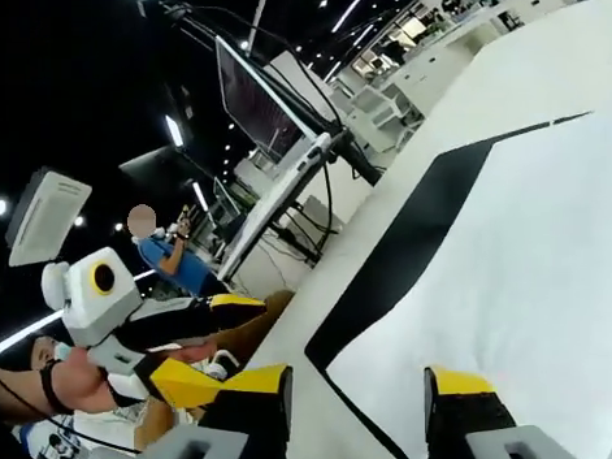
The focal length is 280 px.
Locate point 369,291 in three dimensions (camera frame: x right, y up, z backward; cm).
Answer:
(6.3, -6.2, -26.4)

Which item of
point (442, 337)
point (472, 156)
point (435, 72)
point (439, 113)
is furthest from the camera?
point (435, 72)

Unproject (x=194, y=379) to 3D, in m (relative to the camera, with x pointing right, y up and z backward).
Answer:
(-0.067, -0.081, -0.130)

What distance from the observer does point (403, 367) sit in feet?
0.518

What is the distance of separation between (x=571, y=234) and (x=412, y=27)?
18.634 ft

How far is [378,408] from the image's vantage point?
0.482 feet

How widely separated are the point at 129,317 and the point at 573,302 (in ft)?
1.061

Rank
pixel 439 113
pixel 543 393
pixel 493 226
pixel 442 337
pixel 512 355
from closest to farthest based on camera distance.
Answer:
pixel 543 393, pixel 512 355, pixel 442 337, pixel 493 226, pixel 439 113

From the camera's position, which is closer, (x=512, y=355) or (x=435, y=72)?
(x=512, y=355)

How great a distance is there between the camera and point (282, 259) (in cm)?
167.9

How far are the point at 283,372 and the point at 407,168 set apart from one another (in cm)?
40.0

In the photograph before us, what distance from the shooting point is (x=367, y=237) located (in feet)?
1.190

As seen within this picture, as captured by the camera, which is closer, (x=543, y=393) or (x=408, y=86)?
(x=543, y=393)

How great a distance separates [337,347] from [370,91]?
121.53 inches

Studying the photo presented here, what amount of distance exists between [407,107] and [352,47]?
295.2 centimetres

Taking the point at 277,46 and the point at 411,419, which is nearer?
the point at 411,419

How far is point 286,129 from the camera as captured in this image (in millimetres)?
428

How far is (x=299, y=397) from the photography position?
0.231m

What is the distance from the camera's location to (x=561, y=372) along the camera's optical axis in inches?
2.64

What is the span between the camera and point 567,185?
0.411 feet

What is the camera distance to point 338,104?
3.447 meters

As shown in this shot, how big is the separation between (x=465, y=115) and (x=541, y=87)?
154 millimetres

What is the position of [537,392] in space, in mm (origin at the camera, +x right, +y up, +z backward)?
(99, -71, -72)
